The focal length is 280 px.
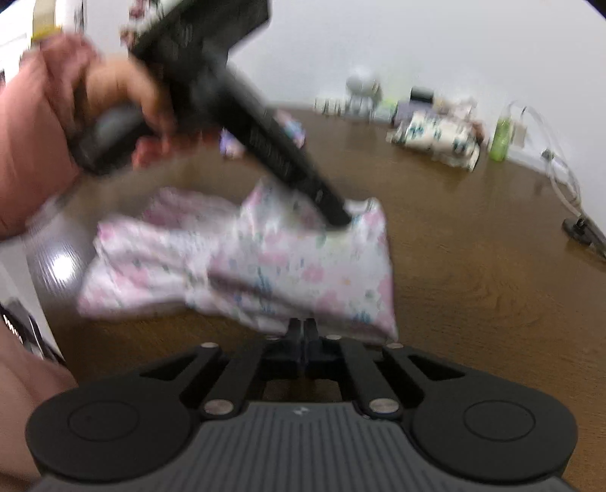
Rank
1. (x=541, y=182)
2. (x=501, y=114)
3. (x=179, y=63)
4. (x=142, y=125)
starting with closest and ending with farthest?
(x=179, y=63) → (x=142, y=125) → (x=541, y=182) → (x=501, y=114)

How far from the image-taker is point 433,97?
1.740ft

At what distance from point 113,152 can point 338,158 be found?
0.343m

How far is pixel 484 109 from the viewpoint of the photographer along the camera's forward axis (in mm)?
497

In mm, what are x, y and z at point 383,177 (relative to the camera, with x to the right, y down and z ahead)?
(109, -112, 375)

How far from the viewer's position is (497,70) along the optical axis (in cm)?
41.9

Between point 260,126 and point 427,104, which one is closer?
point 260,126

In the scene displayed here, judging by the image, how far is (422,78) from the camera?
21.61 inches

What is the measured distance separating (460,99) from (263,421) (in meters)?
0.710

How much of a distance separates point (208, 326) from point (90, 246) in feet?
0.754

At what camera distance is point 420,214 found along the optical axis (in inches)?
11.93

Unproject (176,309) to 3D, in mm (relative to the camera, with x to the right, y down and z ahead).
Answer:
(-105, 42, 208)

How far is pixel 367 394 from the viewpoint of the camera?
0.060 metres

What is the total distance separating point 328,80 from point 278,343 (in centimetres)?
81.8

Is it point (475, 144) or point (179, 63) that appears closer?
point (179, 63)

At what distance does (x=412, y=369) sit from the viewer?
0.234 feet

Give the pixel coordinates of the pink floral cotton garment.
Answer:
(295, 261)

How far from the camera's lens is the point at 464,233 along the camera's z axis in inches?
10.82
